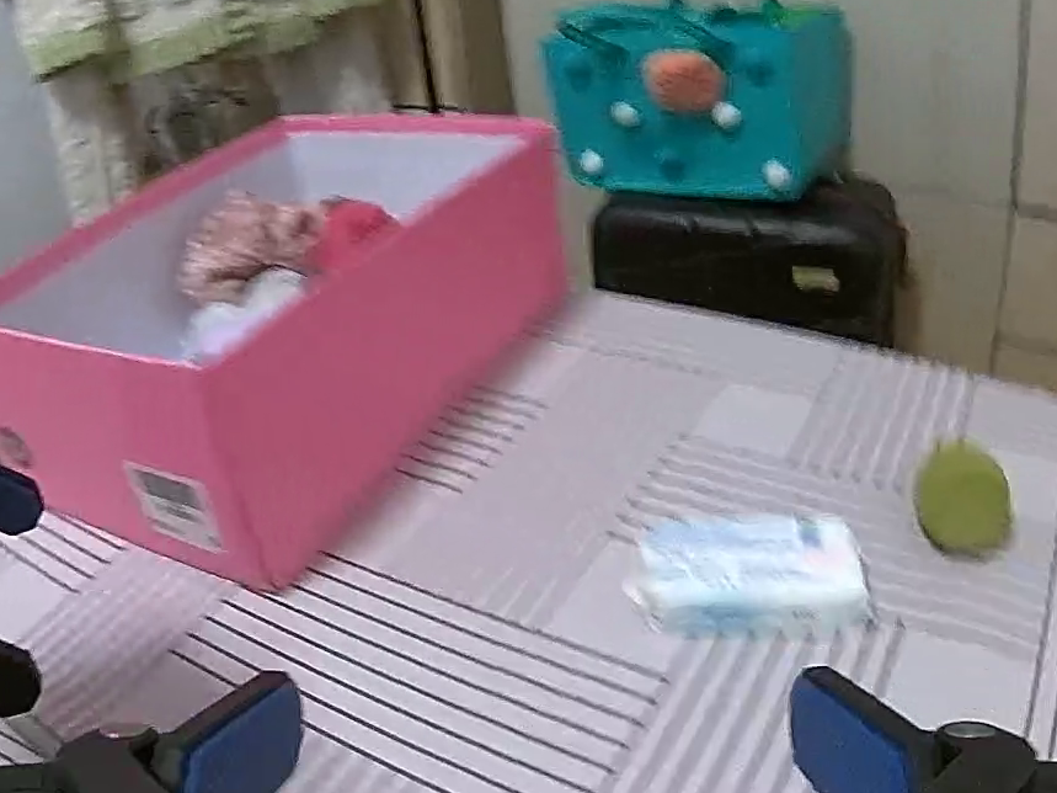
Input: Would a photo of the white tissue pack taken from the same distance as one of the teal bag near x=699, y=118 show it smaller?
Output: yes
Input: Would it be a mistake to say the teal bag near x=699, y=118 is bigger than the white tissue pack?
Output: no
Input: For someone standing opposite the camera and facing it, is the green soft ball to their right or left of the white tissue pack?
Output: left
